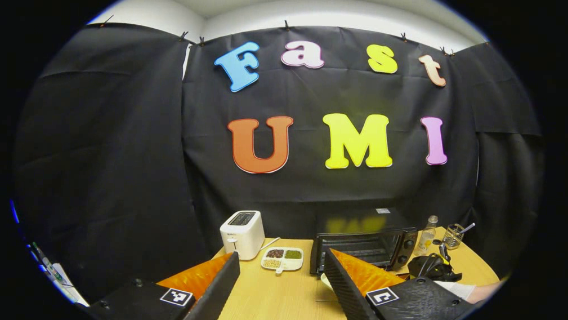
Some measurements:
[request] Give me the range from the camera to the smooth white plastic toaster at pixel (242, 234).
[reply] The smooth white plastic toaster at pixel (242, 234) sits 55.2 centimetres from the camera.
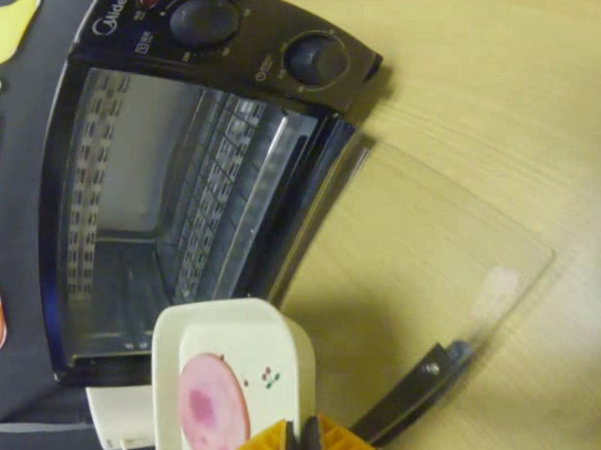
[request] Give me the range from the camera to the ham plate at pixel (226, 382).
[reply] The ham plate at pixel (226, 382) sits 17.4 centimetres from the camera.
